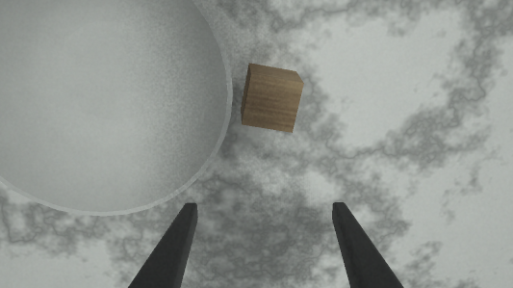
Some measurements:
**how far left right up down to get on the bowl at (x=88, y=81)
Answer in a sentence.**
The in-plane displacement between the gripper axis and the bowl amounts to 11.6 centimeters to the left and 1.1 centimeters up.

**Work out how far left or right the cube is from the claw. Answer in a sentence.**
To line the gripper up with the cube, it needs to move 0.4 centimeters to the right.

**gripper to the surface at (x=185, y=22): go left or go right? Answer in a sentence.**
Measured against the claw, the surface at (x=185, y=22) lies left.

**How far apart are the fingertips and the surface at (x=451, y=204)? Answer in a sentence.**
The surface at (x=451, y=204) lies roughly 24.2 centimeters from the fingertips.

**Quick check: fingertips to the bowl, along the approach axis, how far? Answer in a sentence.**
In the gripper's forward direction, the gap from the tips to the bowl measures 14.1 centimeters.

